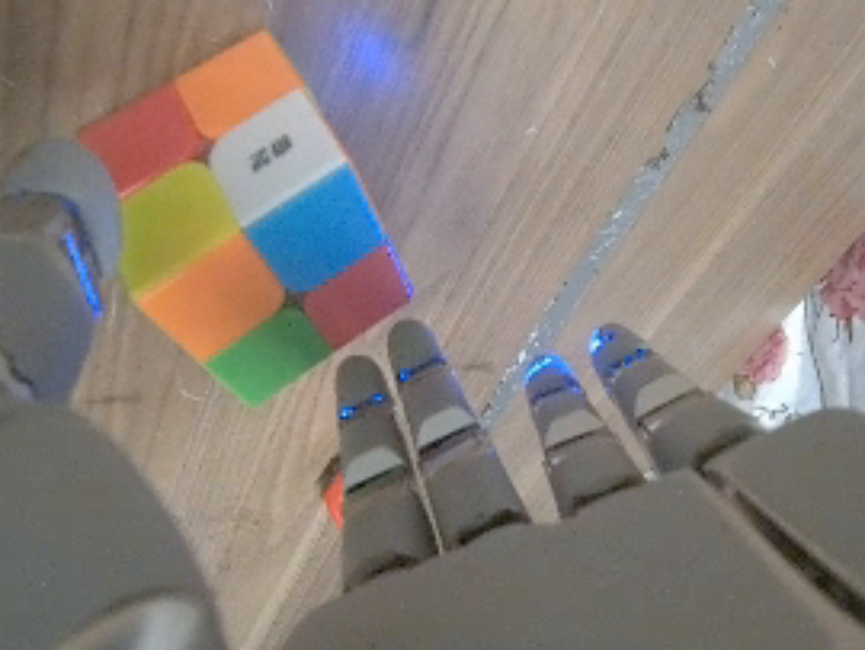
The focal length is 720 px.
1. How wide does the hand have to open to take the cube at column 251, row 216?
4.8cm
